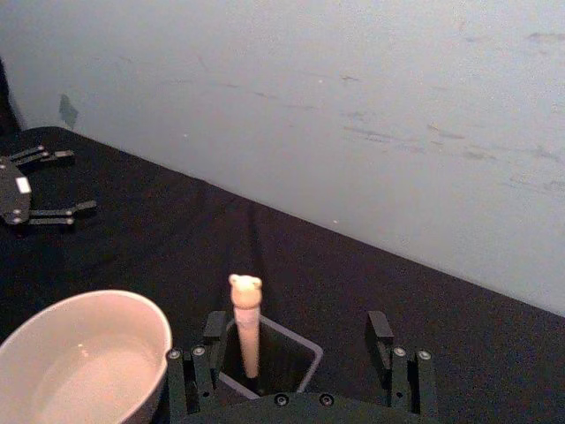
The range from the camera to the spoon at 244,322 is 22.4 centimeters.
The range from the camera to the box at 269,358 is 25.5 centimeters.
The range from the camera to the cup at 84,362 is 31.8 centimeters.
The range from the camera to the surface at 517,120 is 34.6 centimeters.
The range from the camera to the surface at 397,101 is 39.5 centimeters.
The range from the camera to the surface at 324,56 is 41.1 centimeters.
